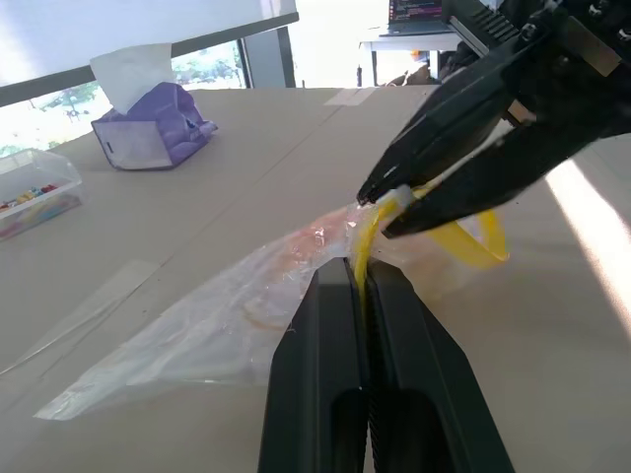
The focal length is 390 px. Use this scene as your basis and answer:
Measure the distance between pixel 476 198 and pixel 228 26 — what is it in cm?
118.8

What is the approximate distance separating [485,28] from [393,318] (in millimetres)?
122

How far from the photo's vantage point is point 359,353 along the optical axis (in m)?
0.064

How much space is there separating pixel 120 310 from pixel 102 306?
1.8cm

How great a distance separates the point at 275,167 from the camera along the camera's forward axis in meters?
0.412

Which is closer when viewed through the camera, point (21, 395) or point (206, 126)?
point (21, 395)

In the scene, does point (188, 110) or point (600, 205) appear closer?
point (600, 205)

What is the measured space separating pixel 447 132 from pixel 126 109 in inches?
16.32

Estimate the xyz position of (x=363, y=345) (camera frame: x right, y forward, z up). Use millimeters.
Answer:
(8, 66, -17)

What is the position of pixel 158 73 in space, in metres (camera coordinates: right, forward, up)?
(-0.195, 0.482, 0.211)

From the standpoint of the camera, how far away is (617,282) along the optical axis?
20.4 cm

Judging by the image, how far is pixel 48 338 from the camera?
0.791 ft

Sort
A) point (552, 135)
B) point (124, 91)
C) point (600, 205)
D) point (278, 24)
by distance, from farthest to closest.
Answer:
point (278, 24) → point (124, 91) → point (600, 205) → point (552, 135)

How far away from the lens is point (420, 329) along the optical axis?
0.221 feet

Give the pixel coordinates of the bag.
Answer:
(227, 331)

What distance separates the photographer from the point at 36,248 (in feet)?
1.121

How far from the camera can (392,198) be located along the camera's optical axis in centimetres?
12.1

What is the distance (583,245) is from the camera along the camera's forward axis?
23.1cm
